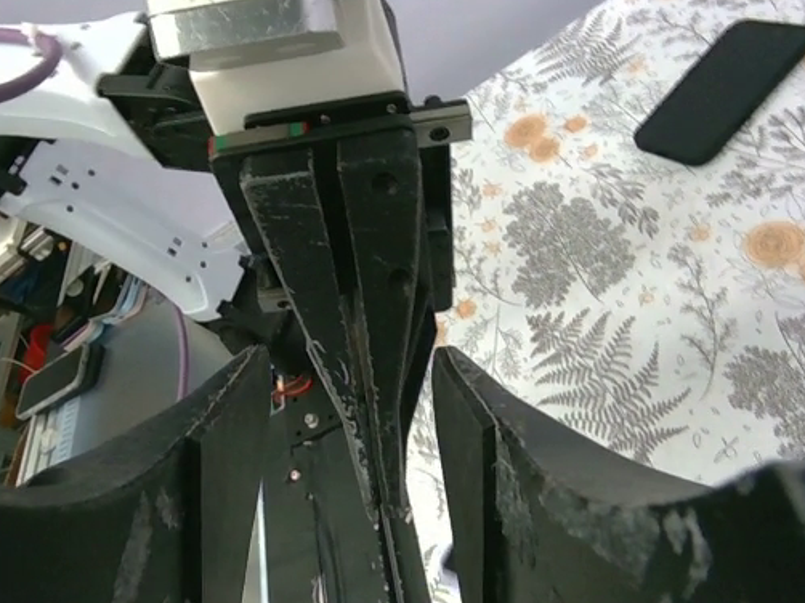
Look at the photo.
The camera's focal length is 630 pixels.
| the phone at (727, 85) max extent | 151 mm |
